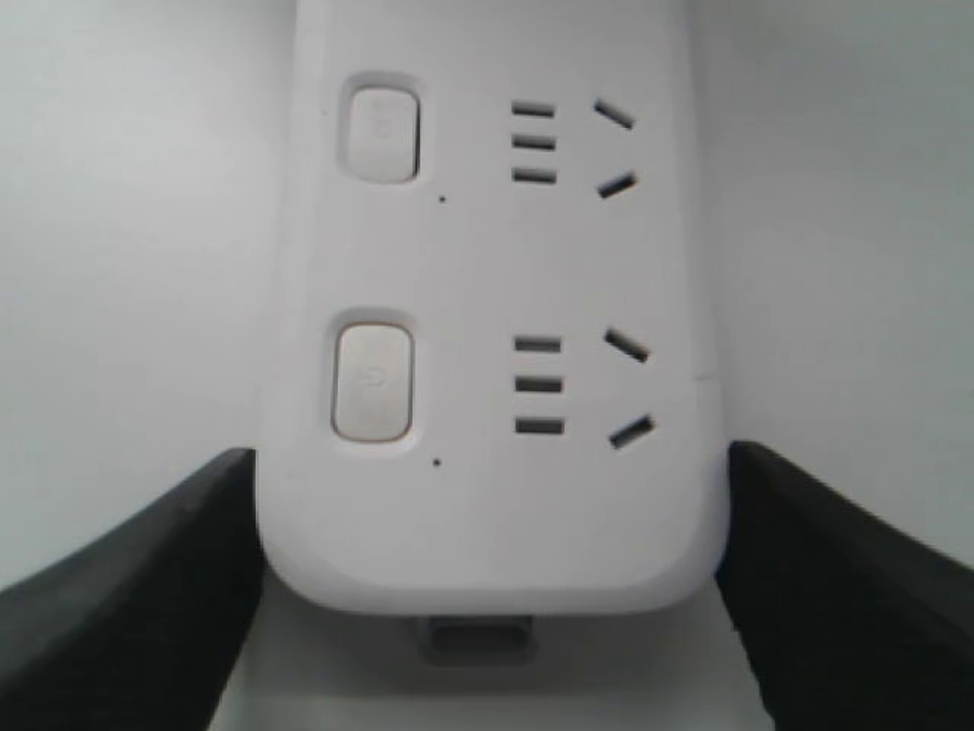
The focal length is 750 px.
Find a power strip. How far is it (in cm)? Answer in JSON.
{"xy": [492, 440], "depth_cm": 10.7}
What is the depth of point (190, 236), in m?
0.141
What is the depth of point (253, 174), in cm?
14.7
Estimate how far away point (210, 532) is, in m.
0.100
